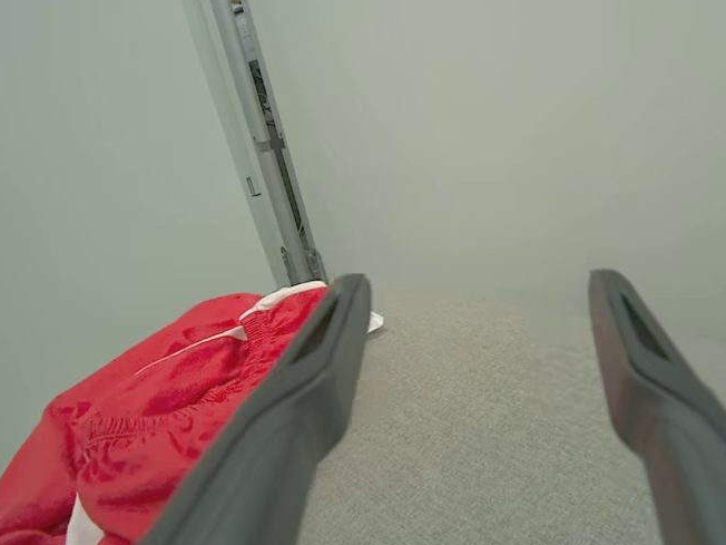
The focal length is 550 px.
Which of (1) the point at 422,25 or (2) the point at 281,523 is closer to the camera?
(2) the point at 281,523

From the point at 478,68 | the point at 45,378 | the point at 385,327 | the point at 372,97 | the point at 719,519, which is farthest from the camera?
the point at 372,97

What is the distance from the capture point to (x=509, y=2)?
2.394 ft

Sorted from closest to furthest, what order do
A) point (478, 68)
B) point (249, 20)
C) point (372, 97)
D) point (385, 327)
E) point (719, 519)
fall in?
point (719, 519) < point (385, 327) < point (478, 68) < point (372, 97) < point (249, 20)

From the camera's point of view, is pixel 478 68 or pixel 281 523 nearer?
pixel 281 523

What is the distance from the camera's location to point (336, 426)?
3.55 inches

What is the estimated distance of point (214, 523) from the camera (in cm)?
6.7

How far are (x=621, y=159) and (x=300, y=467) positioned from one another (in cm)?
73.1

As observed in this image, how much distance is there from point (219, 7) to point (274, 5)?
10.4 cm

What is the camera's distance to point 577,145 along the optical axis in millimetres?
736

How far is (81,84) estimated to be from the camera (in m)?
0.852

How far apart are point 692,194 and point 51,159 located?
882 millimetres

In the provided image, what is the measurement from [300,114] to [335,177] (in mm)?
156

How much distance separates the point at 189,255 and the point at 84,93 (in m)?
0.293

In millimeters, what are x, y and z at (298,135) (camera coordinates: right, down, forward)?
(-136, -302, 1231)

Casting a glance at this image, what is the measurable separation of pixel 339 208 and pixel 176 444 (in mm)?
908

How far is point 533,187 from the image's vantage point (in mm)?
820

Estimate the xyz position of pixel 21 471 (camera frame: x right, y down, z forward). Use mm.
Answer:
(-237, 140, 431)

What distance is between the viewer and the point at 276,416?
0.270 feet

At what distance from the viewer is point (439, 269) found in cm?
106.2

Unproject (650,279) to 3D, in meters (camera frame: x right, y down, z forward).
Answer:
(0.407, 0.011, 0.725)

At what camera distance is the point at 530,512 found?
29.6cm

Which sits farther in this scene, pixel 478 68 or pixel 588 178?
pixel 478 68
